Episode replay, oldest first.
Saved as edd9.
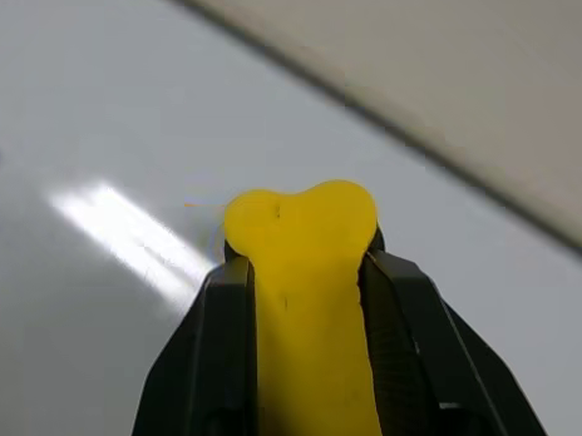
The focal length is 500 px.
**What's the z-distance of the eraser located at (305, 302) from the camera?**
about 98mm

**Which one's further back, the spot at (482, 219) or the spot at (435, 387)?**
the spot at (482, 219)

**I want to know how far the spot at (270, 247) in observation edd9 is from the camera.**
about 102mm

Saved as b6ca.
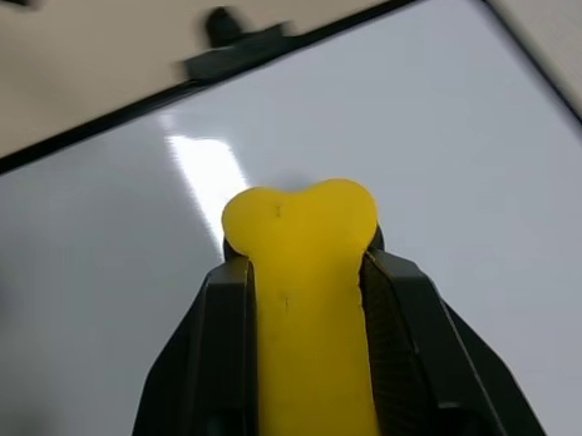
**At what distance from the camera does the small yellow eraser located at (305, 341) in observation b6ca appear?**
about 89mm

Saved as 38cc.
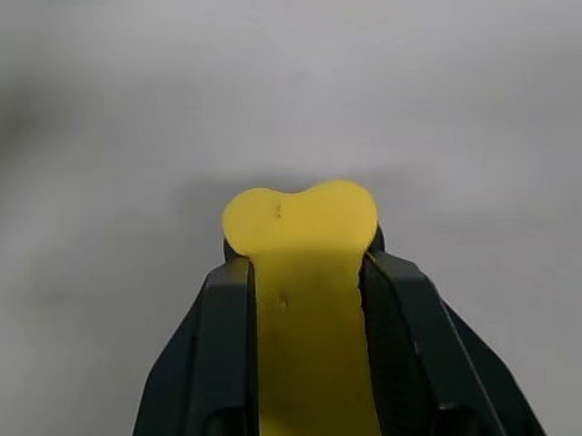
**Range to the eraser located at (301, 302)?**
about 92mm

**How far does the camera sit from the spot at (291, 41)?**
about 139mm

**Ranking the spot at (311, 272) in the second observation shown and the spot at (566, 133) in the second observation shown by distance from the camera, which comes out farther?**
the spot at (566, 133) in the second observation shown

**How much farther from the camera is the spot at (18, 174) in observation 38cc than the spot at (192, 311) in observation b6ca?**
38mm

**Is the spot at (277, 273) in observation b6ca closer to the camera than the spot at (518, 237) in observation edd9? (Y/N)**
Y

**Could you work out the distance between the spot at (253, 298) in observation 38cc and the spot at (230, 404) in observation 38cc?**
about 25mm

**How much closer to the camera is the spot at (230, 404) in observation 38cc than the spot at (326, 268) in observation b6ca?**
36mm

